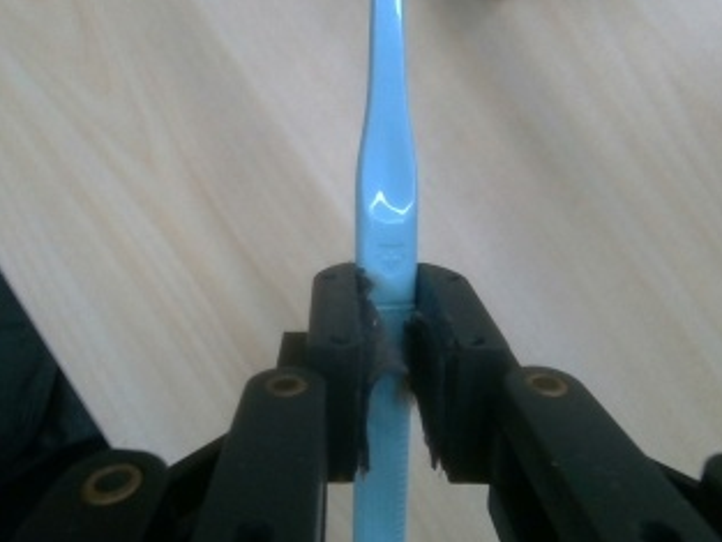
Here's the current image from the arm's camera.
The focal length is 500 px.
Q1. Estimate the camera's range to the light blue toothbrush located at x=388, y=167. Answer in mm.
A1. 95 mm

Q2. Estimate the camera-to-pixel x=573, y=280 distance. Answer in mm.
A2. 193 mm

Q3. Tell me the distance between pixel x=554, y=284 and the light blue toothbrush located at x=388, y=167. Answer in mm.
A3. 120 mm

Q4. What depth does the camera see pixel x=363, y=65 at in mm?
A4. 192 mm

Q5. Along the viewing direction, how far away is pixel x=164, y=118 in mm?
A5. 180 mm

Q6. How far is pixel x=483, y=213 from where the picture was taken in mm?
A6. 191 mm

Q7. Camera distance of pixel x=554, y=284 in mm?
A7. 192 mm

